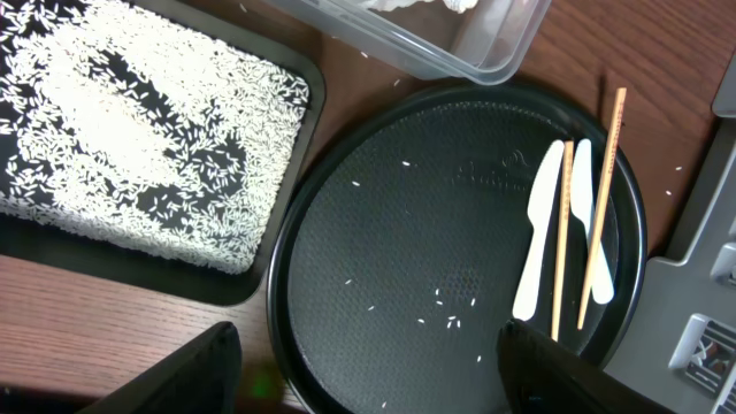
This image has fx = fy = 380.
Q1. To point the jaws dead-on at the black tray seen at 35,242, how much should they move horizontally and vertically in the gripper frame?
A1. 23.2 cm to the left and 6.2 cm down

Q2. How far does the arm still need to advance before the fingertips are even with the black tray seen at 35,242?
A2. 14.8 cm

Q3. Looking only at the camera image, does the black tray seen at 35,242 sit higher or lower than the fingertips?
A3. higher

